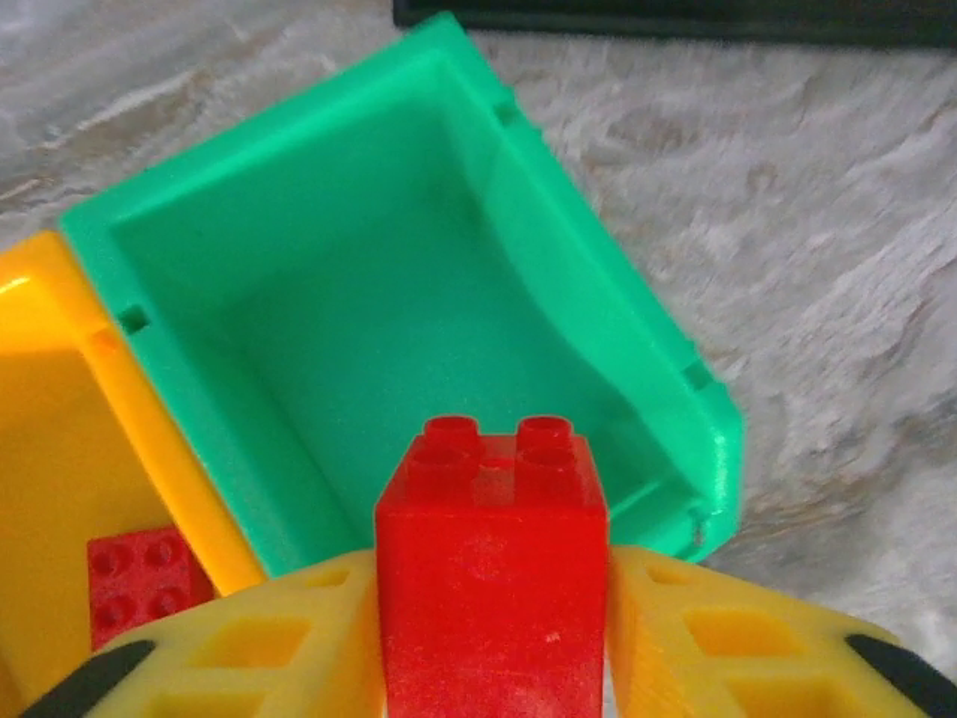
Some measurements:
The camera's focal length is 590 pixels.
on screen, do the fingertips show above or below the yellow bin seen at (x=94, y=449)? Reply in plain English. The fingertips appear below the yellow bin seen at (x=94, y=449) in the frame.
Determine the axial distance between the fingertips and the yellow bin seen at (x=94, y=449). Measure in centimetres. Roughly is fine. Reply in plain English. The along-axis distance from the fingertips to the yellow bin seen at (x=94, y=449) works out to 10 cm.
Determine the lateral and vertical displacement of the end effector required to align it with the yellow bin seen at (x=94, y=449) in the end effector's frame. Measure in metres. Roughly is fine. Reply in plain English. To center the yellow bin seen at (x=94, y=449) on the tool axis, the gripper moves 0.14 m to the left and 0.05 m down.
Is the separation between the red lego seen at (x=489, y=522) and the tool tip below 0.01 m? Nope
